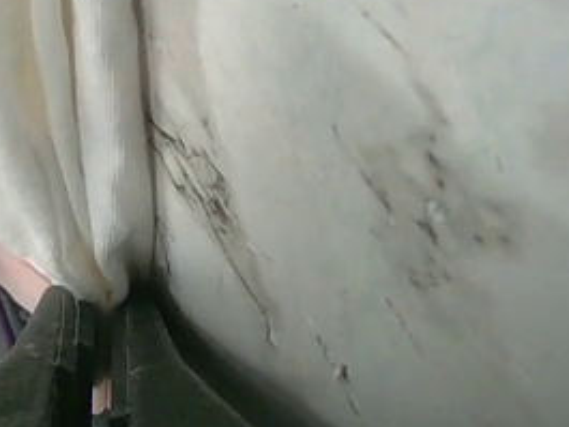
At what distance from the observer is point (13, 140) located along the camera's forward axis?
0.372 ft

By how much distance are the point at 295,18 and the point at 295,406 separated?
0.05m

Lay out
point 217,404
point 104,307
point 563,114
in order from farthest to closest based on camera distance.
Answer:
point 104,307 > point 217,404 > point 563,114

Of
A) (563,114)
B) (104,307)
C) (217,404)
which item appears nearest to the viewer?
(563,114)

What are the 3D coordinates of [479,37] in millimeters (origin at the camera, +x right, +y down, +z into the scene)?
(11, -10, 51)

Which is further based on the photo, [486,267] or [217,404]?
[217,404]

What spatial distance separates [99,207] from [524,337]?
0.07 m

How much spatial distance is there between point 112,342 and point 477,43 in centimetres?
7.8

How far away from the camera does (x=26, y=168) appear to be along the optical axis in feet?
0.38

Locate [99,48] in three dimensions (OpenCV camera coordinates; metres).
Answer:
(-0.022, -0.020, 0.100)

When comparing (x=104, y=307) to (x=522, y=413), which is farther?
(x=104, y=307)

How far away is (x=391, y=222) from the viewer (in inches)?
2.62

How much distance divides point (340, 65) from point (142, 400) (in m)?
0.04

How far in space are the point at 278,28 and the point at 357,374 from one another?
3.3 centimetres

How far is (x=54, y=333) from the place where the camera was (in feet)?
0.36

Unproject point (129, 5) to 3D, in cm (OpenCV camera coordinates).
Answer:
(-1.9, -2.5, 9.9)

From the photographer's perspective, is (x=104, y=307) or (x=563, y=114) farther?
(x=104, y=307)

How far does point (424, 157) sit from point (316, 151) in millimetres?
15

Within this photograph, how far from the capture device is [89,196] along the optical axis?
11.7cm

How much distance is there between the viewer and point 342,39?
2.49 inches

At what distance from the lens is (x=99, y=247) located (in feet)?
0.40

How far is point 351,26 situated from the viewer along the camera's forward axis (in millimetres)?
62

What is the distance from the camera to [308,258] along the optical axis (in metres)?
0.08
